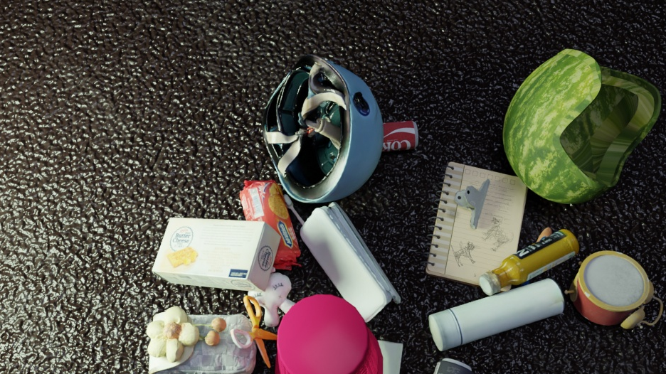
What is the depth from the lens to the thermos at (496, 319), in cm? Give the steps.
Opposite edges: (431, 334), (562, 292)
Real size across the line of sight ≈ 23.8 cm
Apparent size = sqrt((562 - 431)^2 + (334 - 292)^2) = 138 px
Focal length ≈ 650 px
Depth = focal length * real size / apparent size = 650 * 23.8 / 138 = 112.1 cm
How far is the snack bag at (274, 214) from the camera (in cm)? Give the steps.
Opposite edges: (256, 180), (283, 269)
Real size across the line of sight ≈ 16.5 cm
Apparent size = sqrt((283 - 256)^2 + (269 - 180)^2) = 93 px
Depth = focal length * real size / apparent size = 650 * 16.5 / 93 = 115.3 cm
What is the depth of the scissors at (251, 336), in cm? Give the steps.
Opposite edges: (246, 295), (269, 368)
Real size across the line of sight ≈ 12.5 cm
Apparent size = sqrt((269 - 246)^2 + (368 - 295)^2) = 77 px
Depth = focal length * real size / apparent size = 650 * 12.5 / 77 = 105.5 cm
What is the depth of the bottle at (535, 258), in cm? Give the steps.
Opposite edges: (480, 287), (576, 237)
Real size across the line of sight ≈ 19.0 cm
Apparent size = sqrt((576 - 480)^2 + (287 - 237)^2) = 108 px
Depth = focal length * real size / apparent size = 650 * 19.0 / 108 = 114.4 cm
